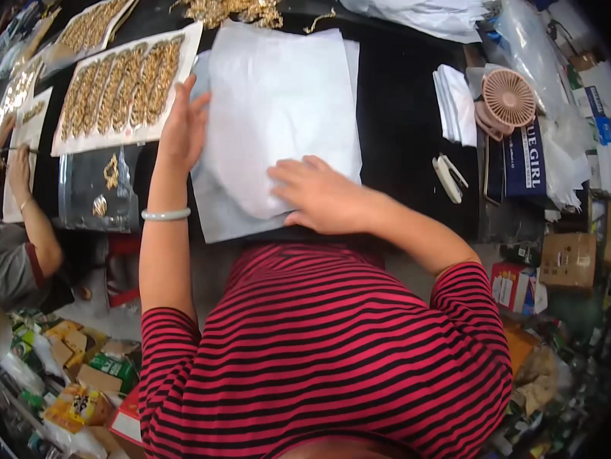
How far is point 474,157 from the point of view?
42.9 cm

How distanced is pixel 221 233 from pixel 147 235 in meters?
0.124

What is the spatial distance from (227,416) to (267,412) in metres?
0.035

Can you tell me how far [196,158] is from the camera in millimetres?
303

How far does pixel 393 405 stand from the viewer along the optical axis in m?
0.136

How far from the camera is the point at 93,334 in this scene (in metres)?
0.944

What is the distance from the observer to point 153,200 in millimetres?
269

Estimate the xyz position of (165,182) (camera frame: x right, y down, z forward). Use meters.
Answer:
(-0.183, -0.063, 0.265)

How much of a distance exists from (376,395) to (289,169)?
295mm

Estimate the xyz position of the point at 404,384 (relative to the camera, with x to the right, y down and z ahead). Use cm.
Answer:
(8.2, 12.4, 14.8)

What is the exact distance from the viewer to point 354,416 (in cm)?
13.2

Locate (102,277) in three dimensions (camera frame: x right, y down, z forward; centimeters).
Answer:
(-73.0, 17.5, 59.9)

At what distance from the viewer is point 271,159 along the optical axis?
35.7 cm

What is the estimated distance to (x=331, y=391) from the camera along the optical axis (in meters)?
0.156

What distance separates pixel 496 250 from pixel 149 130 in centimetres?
205.8

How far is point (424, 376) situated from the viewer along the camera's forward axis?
14.9 centimetres
